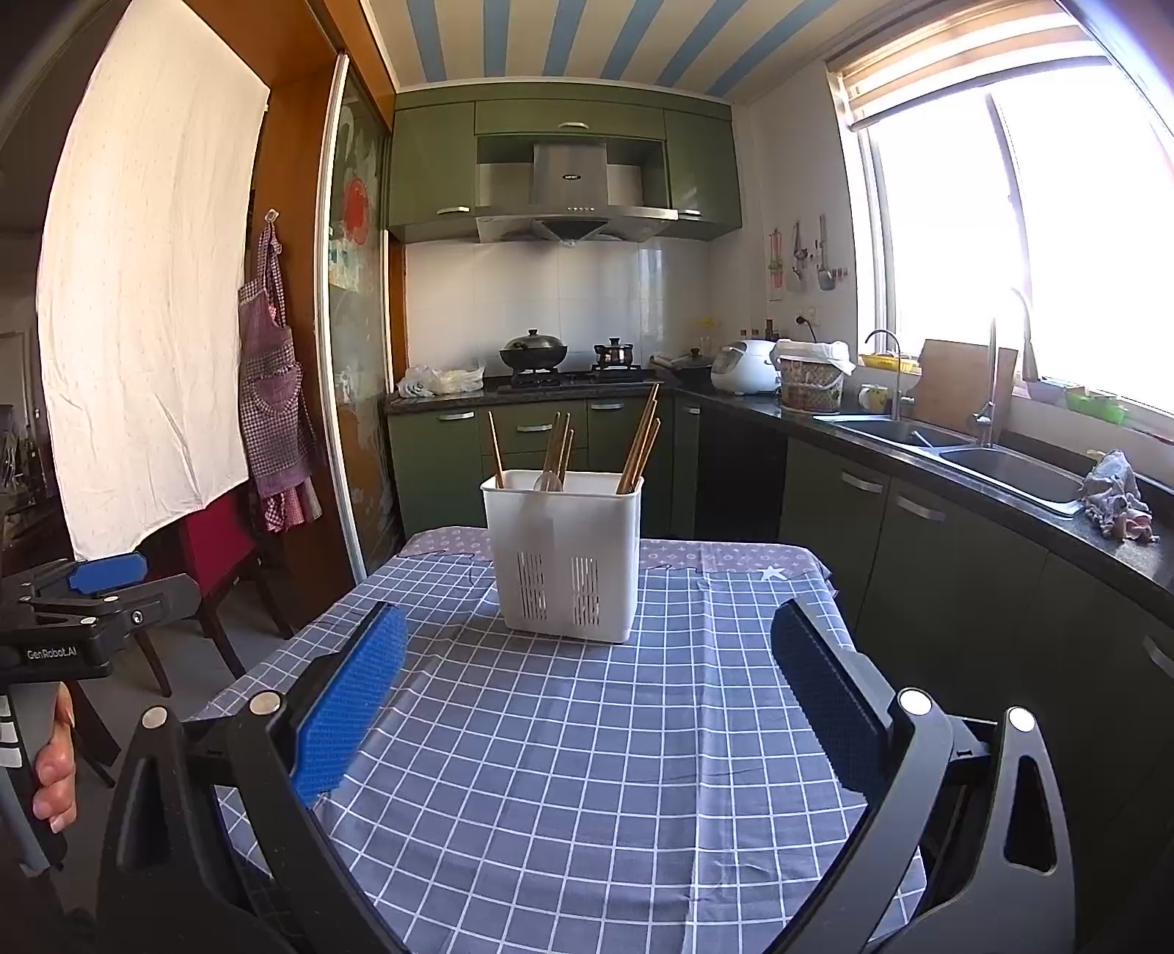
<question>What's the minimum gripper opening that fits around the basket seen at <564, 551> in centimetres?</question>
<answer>13.9 centimeters.</answer>
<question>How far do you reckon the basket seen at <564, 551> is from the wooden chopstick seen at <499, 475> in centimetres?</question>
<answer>10.4 centimeters.</answer>
